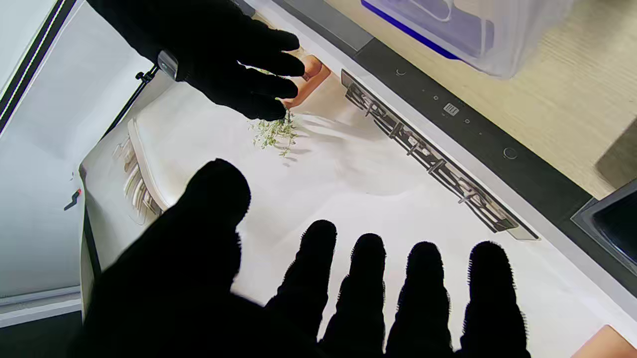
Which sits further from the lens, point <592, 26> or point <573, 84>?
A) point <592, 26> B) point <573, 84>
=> B)
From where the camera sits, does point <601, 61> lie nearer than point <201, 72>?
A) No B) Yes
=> B)
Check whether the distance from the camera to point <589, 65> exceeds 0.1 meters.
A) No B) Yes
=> B)
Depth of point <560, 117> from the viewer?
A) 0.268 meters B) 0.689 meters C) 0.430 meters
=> A)
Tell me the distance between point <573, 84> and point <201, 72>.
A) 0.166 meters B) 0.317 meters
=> B)
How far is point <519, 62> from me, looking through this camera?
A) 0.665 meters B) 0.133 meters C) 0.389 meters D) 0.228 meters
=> B)
